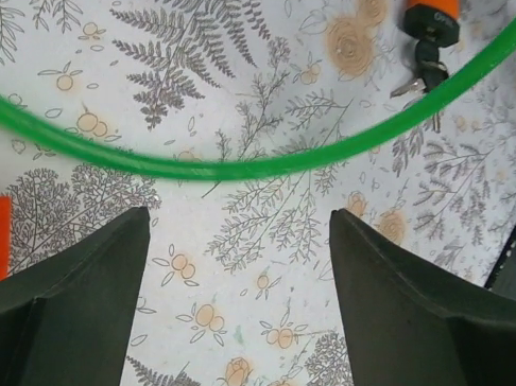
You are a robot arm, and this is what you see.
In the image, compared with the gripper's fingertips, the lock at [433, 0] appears higher.
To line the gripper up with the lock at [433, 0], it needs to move 14.7 cm to the right.
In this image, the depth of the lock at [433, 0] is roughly 35.1 cm.
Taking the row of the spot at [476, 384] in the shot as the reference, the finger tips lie above it.
